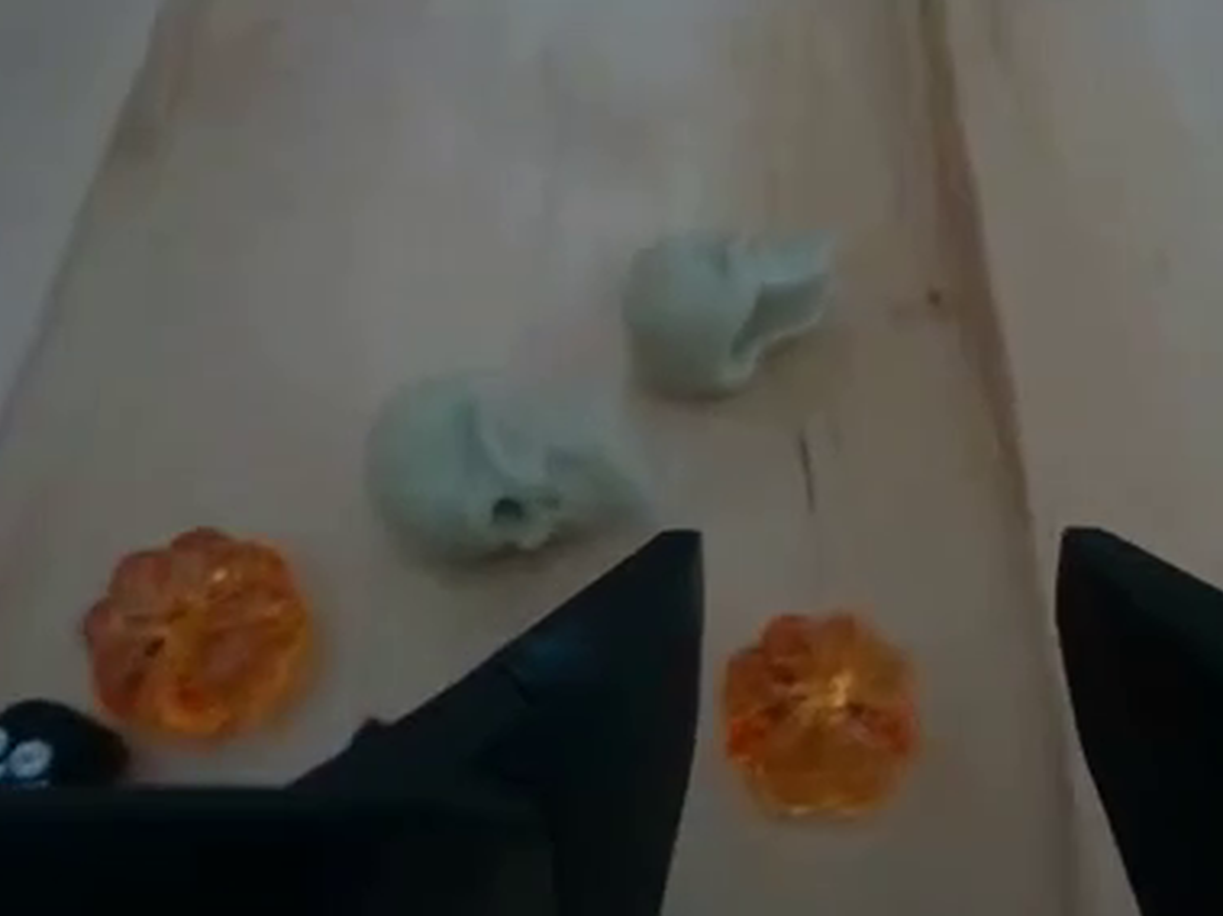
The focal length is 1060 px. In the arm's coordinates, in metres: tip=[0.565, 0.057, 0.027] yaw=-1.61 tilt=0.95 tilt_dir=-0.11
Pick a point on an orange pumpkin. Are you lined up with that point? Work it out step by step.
Orange pumpkin: pixel (821, 707)
Going straight down, the gripper lands at: (843, 639)
Offset right in the image ≈ -0.004 m
Offset up in the image ≈ -0.008 m
Image right, in the arm's axes = (cos(yaw), sin(yaw)) = (cos(-1.61), sin(-1.61)) = (-0.039, -0.999)
Image up, in the arm's axes = (-sin(yaw), cos(yaw)) = (0.999, -0.039)
Move = offset right × image right + offset up × image up = -0.004 × (-0.039, -0.999) + (-0.008) × (0.999, -0.039) = (-0.008, 0.004) m
Goal = tip + move = (0.565, 0.057) + (-0.008, 0.004) = (0.557, 0.061) m
Length of the move = √((-0.008)² + 0.004²) = 0.009 m
Lined up (within 0.02 m)? 0.009 < 0.02, so yes
